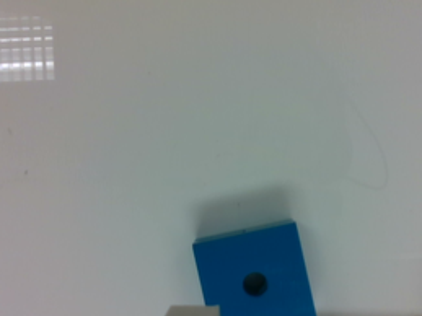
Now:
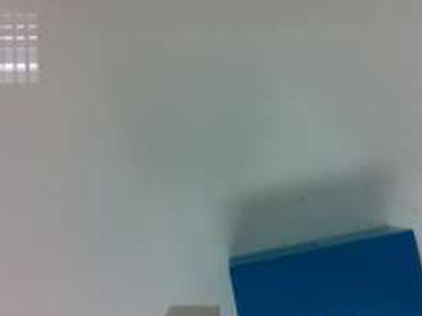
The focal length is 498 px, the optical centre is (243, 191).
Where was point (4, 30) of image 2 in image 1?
[22, 31]
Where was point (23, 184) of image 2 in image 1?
[43, 173]
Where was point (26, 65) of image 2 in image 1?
[43, 64]
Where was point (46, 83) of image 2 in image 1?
[61, 80]
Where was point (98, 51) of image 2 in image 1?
[108, 50]
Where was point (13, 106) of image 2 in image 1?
[32, 102]
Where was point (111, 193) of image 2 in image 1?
[122, 179]
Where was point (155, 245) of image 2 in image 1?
[162, 226]
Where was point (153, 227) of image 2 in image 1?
[161, 210]
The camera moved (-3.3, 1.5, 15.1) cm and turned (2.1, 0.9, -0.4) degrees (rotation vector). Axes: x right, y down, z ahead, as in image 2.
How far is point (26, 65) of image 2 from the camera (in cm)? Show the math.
In image 1: (43, 64)
Lens distortion: small
Corrected for the turn = (43, 64) rotated by (-2.1, -0.9, 0.4) degrees = (36, 81)
Disparity in y = 81 - 65 = 16 px
Pixels from centre = 81 - 191 = -110 px
Depth = (focal length × move down - pixels from centre × move ahead) / disparity = (498 × 1.5 - (-110) × 15.1) / 16 = (747 - (-1661)) / 16 = 2408 / 16 = 150.5 cm
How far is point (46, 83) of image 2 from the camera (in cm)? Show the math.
In image 1: (61, 80)
Lens distortion: small
Corrected for the turn = (61, 80) rotated by (-2.1, -0.9, 0.4) degrees = (54, 97)
Disparity in y = 97 - 83 = 14 px
Pixels from centre = 97 - 191 = -94 px
Depth = (focal length × move down - pixels from centre × move ahead) / disparity = (498 × 1.5 - (-94) × 15.1) / 14 = (747 - (-1419.4)) / 14 = 2166.4 / 14 = 154.7 cm
